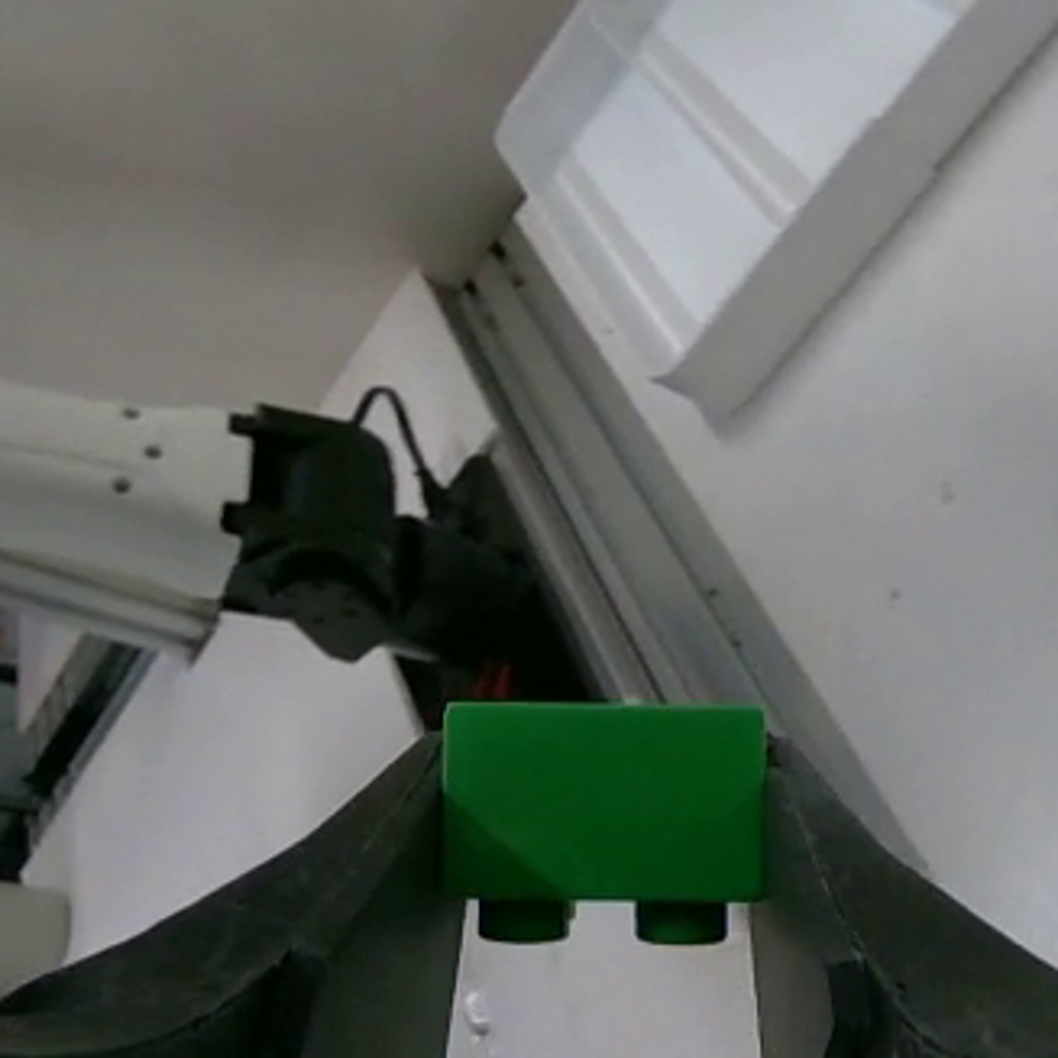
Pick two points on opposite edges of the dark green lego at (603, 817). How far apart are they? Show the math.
True size ≈ 1.9 cm
Opposite edges: (602, 900), (605, 706)
Size in pixels = sqrt((605 - 602)^2 + (900 - 706)^2) = 194 px
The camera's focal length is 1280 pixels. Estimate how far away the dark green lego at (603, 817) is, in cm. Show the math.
Depth = focal length * true size / size in pixels = 1280 * 1.9 / 194 = 12.5 cm
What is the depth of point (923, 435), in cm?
46.0
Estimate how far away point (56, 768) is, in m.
1.072
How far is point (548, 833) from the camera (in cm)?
12.2
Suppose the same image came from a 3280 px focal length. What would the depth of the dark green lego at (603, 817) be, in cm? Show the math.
Depth = focal length * true size / size in pixels = 3280 * 1.9 / 194 = 32.1 cm
